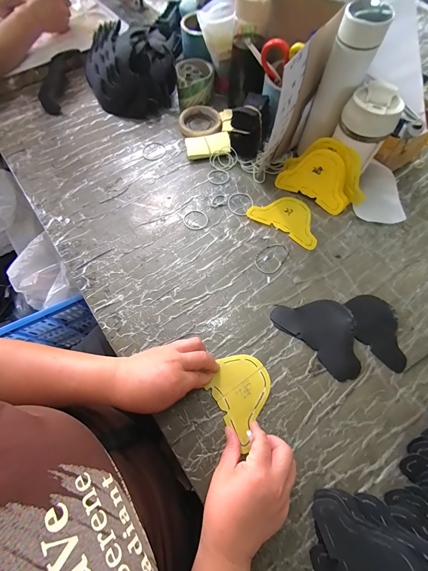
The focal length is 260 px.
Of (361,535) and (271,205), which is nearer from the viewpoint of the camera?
(361,535)

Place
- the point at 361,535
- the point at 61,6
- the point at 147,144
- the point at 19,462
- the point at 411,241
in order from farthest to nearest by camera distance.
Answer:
the point at 61,6
the point at 147,144
the point at 411,241
the point at 361,535
the point at 19,462

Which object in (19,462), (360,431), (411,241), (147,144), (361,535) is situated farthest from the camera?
(147,144)

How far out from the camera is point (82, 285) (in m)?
0.43

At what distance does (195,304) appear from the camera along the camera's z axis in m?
0.42

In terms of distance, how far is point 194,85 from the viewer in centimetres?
56.5

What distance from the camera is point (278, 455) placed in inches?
11.83

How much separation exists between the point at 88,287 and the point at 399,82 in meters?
0.68

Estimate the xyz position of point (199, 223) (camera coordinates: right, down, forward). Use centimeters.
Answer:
(-2.7, -11.7, 48.8)

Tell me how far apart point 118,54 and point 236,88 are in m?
0.27

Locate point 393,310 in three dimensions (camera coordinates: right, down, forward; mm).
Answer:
(284, 39, 410)

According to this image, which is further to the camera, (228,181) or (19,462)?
(228,181)

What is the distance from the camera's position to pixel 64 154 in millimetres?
554

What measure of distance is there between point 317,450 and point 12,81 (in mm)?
978

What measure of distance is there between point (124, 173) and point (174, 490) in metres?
0.57

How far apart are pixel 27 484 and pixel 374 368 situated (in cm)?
41.9

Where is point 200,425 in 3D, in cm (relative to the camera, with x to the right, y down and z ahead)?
(-1.8, 18.8, 35.0)

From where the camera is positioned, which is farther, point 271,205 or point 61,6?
point 61,6

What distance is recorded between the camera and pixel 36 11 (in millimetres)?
633

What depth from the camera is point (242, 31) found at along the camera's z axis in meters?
0.51

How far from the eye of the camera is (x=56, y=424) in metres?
0.25

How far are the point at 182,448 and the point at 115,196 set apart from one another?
17.77 inches

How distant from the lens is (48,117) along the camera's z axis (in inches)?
23.66
